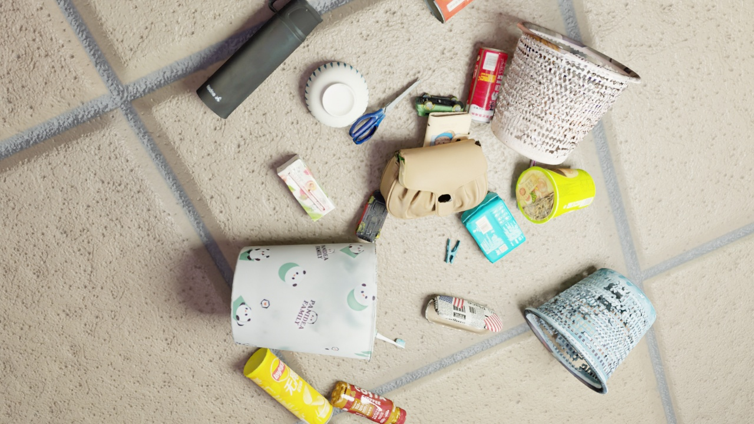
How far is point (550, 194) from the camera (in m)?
1.010
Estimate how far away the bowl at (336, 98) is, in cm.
96.7
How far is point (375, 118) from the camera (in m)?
1.006
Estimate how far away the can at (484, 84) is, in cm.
100.1
